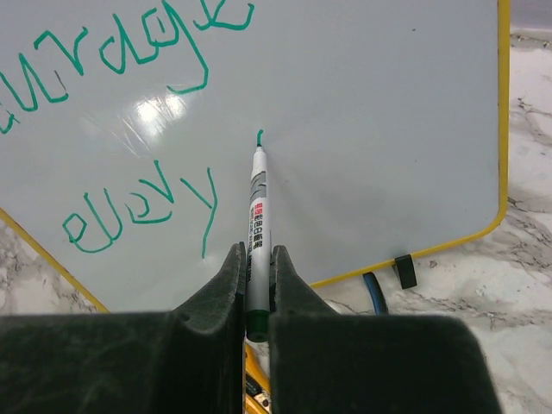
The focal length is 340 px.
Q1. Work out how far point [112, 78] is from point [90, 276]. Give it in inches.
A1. About 6.5 inches.

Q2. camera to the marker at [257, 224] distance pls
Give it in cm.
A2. About 15.2 centimetres.

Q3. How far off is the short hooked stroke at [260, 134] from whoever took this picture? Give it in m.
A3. About 0.215 metres.

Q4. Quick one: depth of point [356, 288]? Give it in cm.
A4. About 30.2 centimetres.

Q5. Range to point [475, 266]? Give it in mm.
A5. About 281 millimetres.

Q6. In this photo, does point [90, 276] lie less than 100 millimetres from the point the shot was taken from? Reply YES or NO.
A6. NO.

